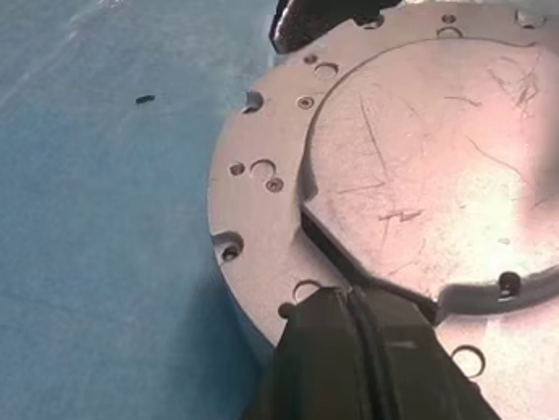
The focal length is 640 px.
Say how far the point at (244, 13) is from the point at (207, 333). Give it in cm.
Answer: About 13.7 cm
Say how far the point at (529, 167) is from the point at (102, 79). Give it in cm.
Answer: About 14.0 cm
Say how far the point at (298, 406) is from the point at (159, 115). Give it in cm.
Answer: About 14.2 cm
Does the point at (102, 79) fall at a range of less than 10 cm from the camera? Answer yes or no.
Answer: No
Camera-wise, the point at (7, 207) or the point at (159, 115), which is closer?
Answer: The point at (7, 207)
please estimate depth for the point at (244, 13)
Give it in cm.
Answer: About 23.6 cm
Is the separation between the point at (529, 167) and the camera under 20 cm? Answer yes or no.
Answer: Yes
